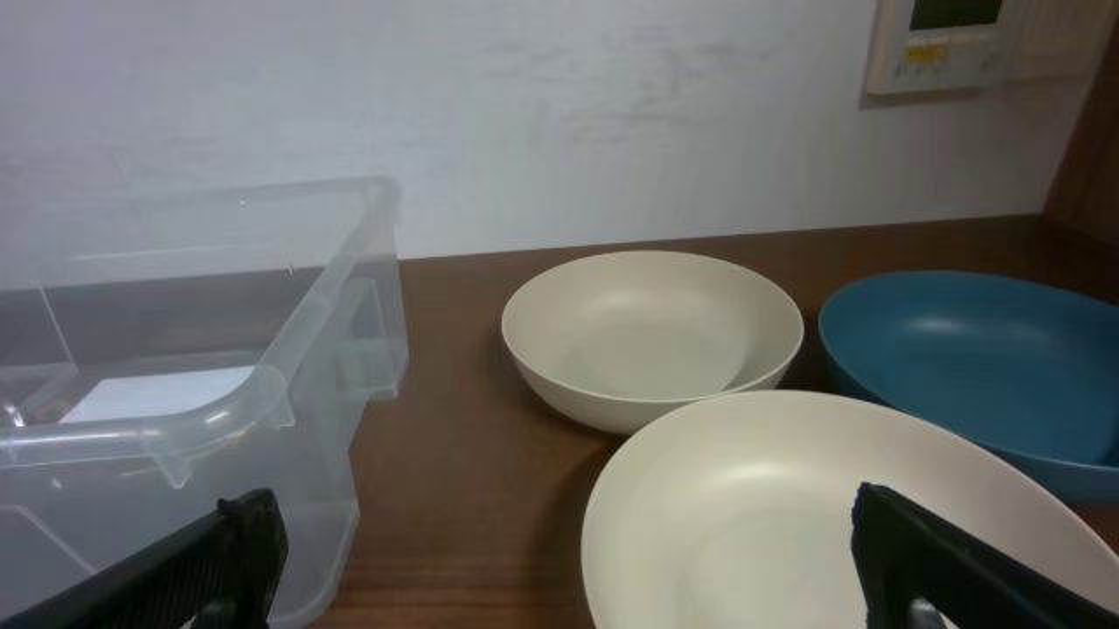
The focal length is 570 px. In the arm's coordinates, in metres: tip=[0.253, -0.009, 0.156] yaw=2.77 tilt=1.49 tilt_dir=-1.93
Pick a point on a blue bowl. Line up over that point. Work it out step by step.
Blue bowl: pixel (976, 350)
Spot straight below the gripper: below the picture
Offset right in the picture ≈ 0.290 m
Offset up in the picture ≈ 0.275 m
Picture right, in the arm's axes = (cos(yaw), sin(yaw)) = (cos(2.77), sin(2.77)) = (-0.932, 0.363)
Picture up, in the arm's axes = (-sin(yaw), cos(yaw)) = (-0.363, -0.932)
Move = offset right · picture right + offset up · picture up = 0.290 · (-0.932, 0.363) + 0.275 · (-0.363, -0.932) = (-0.370, -0.151) m
Target = tip + move = (0.253, -0.009) + (-0.370, -0.151) = (-0.117, -0.160) m
Distance to move = √((-0.370)² + (-0.151)²) = 0.400 m
Lined up before moving (within 0.02 m)? 0.400 ≥ 0.02, so no
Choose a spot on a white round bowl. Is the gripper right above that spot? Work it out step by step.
White round bowl: pixel (647, 331)
Spot straight below the gripper: below the picture
Offset right in the picture ≈ 0.062 m
Offset up in the picture ≈ 0.327 m
Picture right, in the arm's axes = (cos(yaw), sin(yaw)) = (cos(2.77), sin(2.77)) = (-0.932, 0.363)
Picture up, in the arm's axes = (-sin(yaw), cos(yaw)) = (-0.363, -0.932)
Move = offset right · picture right + offset up · picture up = 0.062 · (-0.932, 0.363) + 0.327 · (-0.363, -0.932) = (-0.176, -0.282) m
Target = tip + move = (0.253, -0.009) + (-0.176, -0.282) = (0.077, -0.291) m
Distance to move = √((-0.176)² + (-0.282)²) = 0.332 m
Lined up (within 0.02 m)? 0.332 ≥ 0.02, so no
